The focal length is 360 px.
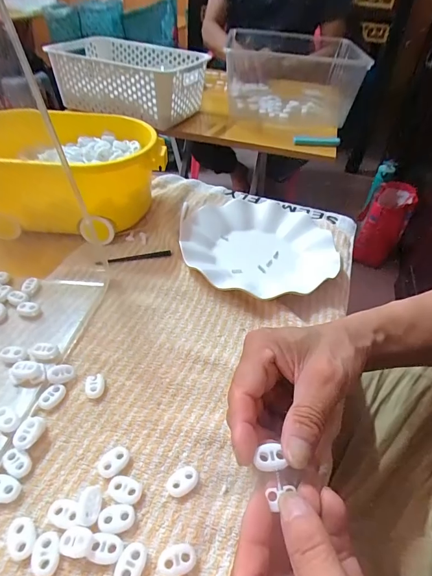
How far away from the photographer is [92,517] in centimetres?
22.7

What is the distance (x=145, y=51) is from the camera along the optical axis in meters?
0.814

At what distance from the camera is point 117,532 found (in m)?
0.225

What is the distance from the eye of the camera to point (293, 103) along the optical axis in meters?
0.892

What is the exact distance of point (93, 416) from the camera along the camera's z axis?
28.4 cm

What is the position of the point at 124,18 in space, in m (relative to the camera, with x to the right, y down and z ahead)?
(-0.345, -1.021, 1.372)

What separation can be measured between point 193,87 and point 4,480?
0.748 metres

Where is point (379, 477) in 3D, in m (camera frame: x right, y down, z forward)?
(0.155, 0.180, 0.343)

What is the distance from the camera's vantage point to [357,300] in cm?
133.6

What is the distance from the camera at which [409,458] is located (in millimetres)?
346

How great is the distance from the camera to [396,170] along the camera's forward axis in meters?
1.477

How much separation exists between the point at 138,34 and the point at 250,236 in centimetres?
136.5

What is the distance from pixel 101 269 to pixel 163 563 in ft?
0.889

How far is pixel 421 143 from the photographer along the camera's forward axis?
141.5 centimetres

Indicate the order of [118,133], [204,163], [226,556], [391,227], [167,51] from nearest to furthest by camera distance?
[226,556], [118,133], [167,51], [391,227], [204,163]

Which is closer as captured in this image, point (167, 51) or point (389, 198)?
point (167, 51)

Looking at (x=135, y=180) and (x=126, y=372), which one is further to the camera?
(x=135, y=180)

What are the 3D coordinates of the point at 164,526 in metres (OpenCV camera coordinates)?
(-0.033, 0.153, 0.232)

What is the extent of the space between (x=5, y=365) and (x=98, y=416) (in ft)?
0.317

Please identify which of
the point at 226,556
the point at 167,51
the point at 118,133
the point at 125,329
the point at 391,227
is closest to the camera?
the point at 226,556

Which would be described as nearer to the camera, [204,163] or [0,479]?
[0,479]

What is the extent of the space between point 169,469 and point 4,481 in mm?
109

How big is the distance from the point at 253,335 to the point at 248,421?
0.195 ft
